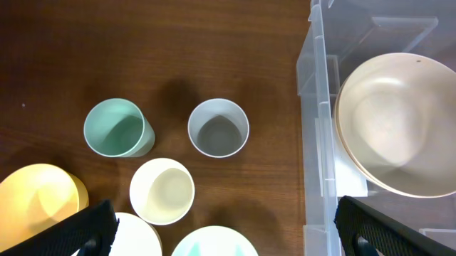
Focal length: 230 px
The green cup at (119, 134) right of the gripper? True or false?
False
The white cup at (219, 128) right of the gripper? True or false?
False
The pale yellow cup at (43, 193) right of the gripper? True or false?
False
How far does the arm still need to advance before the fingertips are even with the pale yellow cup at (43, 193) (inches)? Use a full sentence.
Projected onto the approach axis, the distance from the fingertips to the pale yellow cup at (43, 193) comes to 7.7 in.
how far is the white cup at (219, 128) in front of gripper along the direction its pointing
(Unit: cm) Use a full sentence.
The approach depth from the fingertips to the white cup at (219, 128) is about 26.7 cm.
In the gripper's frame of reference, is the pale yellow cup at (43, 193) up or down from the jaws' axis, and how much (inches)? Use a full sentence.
In the gripper's own frame, the vertical correction needed to align with the pale yellow cup at (43, 193) is 6.6 in down.
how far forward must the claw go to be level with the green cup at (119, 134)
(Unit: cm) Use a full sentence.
In the gripper's forward direction, the gap from the tips to the green cup at (119, 134) measures 25.0 cm.
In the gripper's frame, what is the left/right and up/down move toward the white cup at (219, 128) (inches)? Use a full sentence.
In the end effector's frame, pointing the fingers straight at the white cup at (219, 128) calls for a shift of 0.6 in left and 3.7 in down.
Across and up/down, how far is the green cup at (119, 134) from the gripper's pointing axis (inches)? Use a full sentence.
In the end effector's frame, pointing the fingers straight at the green cup at (119, 134) calls for a shift of 6.8 in left and 3.8 in down.
